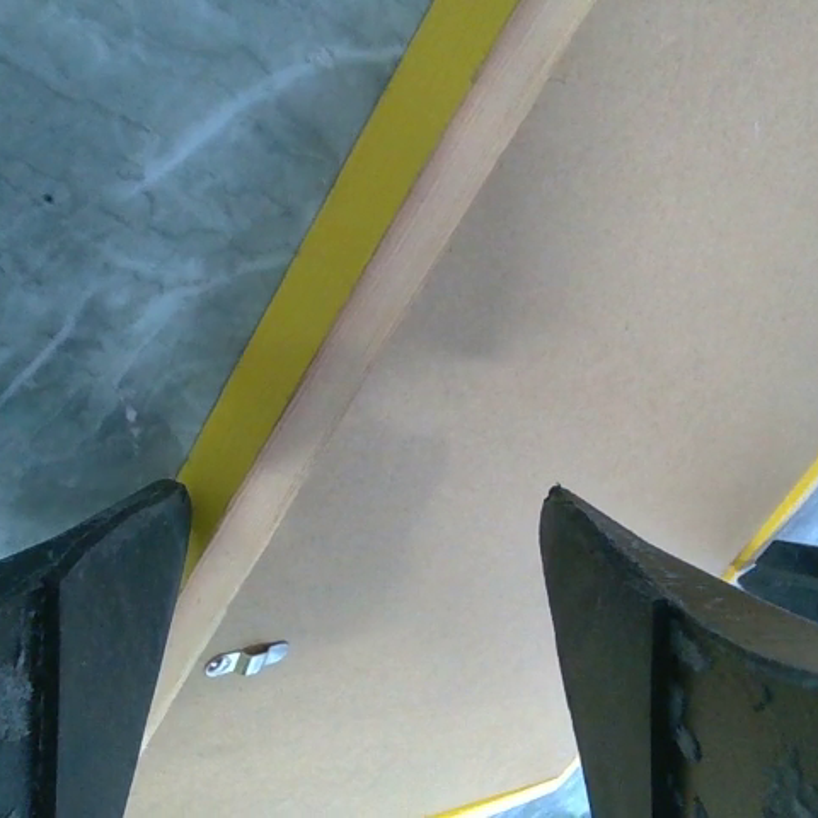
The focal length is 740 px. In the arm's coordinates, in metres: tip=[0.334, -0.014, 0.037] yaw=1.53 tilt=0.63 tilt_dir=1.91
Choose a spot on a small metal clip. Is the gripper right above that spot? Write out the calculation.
Small metal clip: at (246, 658)
Spot straight below the gripper: (321, 454)
Error right in the picture ≈ -0.023 m
Error up in the picture ≈ -0.069 m
Picture right, in the arm's axes = (cos(yaw), sin(yaw)) = (cos(1.53), sin(1.53)) = (0.041, 0.999)
Picture up, in the arm's axes = (-sin(yaw), cos(yaw)) = (-0.999, 0.041)
Move = error right · picture right + error up · picture up = -0.023 · (0.041, 0.999) + (-0.069) · (-0.999, 0.041) = (0.068, -0.026) m
Goal = tip + move = (0.334, -0.014) + (0.068, -0.026) = (0.402, -0.040) m
Distance to move = √(0.068² + (-0.026)²) = 0.073 m
Lined up (within 0.02 m)? 0.073 ≥ 0.02, so no
